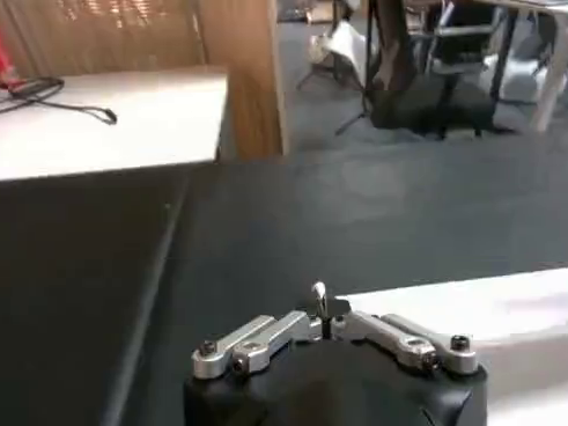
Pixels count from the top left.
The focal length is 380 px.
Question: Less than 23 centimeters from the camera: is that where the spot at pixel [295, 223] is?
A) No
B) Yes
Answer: A)

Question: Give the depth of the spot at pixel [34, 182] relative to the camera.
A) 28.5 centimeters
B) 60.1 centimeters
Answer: B)

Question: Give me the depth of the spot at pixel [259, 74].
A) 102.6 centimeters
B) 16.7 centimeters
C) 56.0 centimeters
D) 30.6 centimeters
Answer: A)

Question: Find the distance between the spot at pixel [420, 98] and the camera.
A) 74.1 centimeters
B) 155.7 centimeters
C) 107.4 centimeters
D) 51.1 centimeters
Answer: B)

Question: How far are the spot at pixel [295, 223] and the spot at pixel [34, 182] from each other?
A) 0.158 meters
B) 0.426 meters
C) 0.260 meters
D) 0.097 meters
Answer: B)

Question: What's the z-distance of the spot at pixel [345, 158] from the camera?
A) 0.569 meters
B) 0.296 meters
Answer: A)

